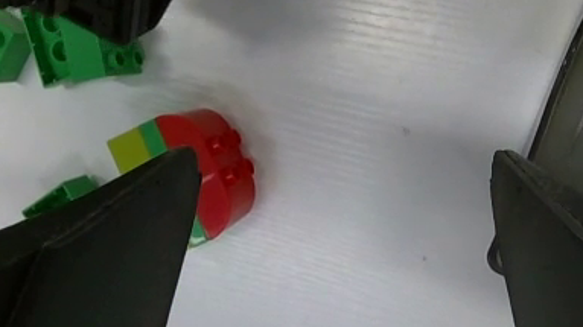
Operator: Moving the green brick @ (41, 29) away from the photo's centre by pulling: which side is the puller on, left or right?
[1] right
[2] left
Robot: [2]
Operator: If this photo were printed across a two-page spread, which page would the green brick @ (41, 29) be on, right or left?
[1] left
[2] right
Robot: [1]
